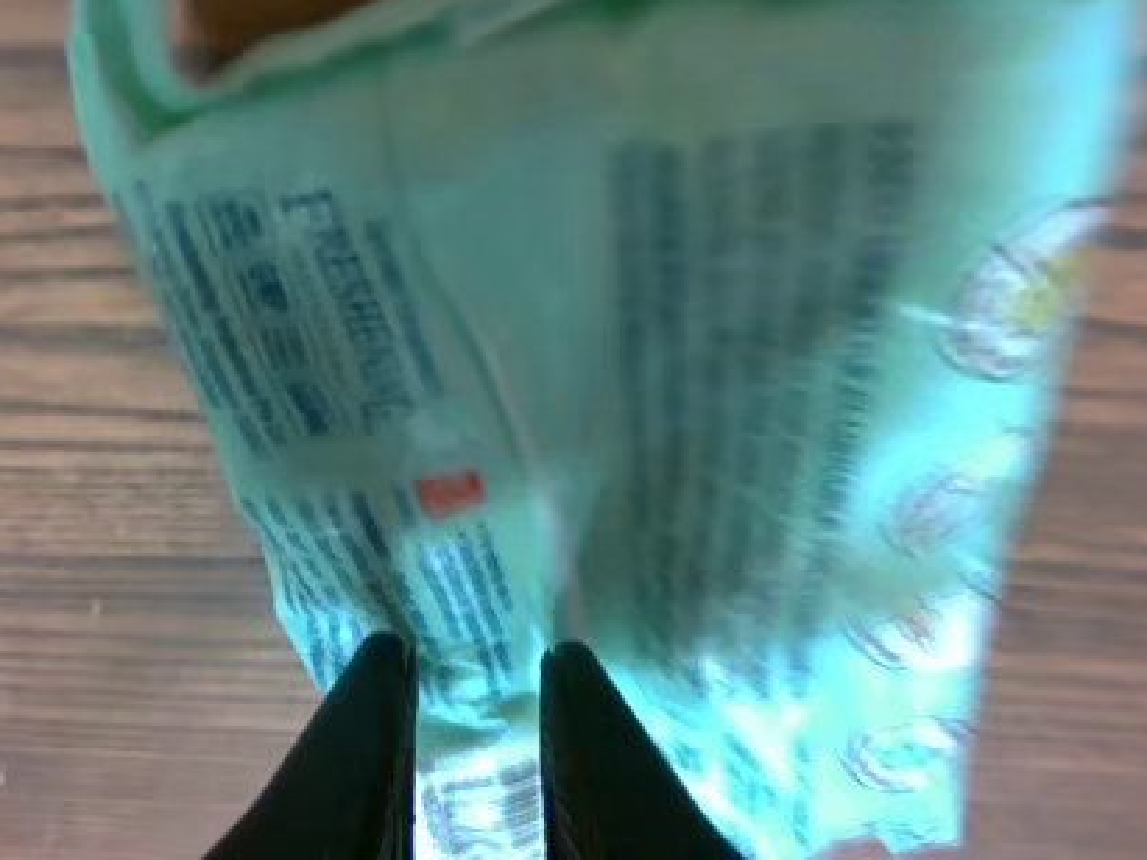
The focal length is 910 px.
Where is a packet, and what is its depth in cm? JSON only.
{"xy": [612, 230], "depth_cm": 8.4}
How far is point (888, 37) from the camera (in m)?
0.075
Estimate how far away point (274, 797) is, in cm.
6.3
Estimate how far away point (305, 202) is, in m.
0.081
